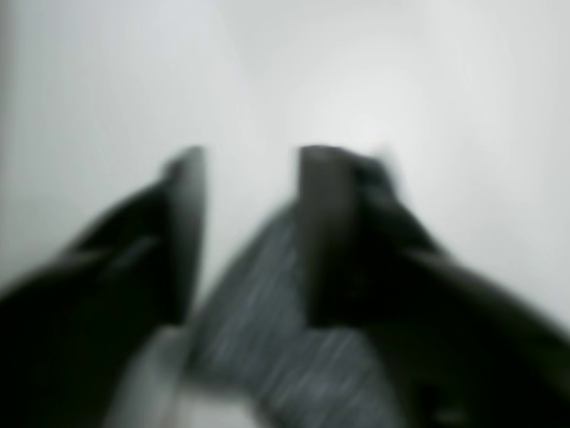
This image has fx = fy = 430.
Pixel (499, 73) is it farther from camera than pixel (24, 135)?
yes
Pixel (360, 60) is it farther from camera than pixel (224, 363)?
yes
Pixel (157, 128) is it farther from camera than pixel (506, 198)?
no
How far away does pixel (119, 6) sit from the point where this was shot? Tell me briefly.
The distance between the lens and pixel (119, 6) is 185 millimetres.
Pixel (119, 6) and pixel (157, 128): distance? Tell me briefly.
The distance from pixel (119, 6) to pixel (157, 128) is 59 millimetres.
